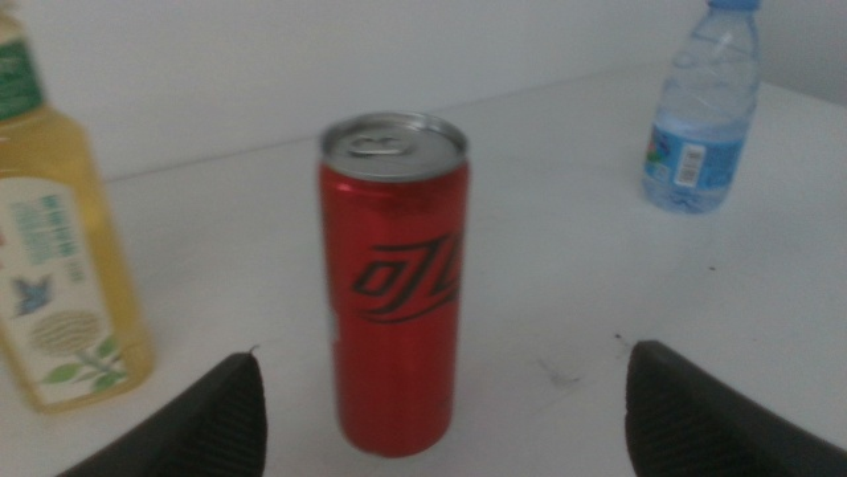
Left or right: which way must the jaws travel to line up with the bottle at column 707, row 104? Confirmed: right.
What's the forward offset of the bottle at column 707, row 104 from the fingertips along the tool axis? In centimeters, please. Around 30.8 cm forward.
